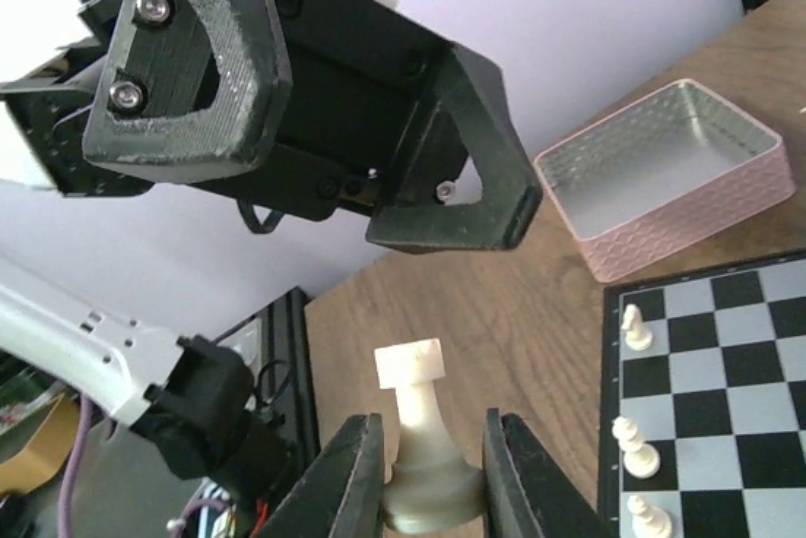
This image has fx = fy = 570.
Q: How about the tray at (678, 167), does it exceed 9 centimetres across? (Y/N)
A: Y
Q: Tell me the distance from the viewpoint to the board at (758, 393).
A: about 32.8 centimetres
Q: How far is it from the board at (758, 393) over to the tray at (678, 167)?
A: about 27.3 centimetres
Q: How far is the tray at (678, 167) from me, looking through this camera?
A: about 54.5 centimetres
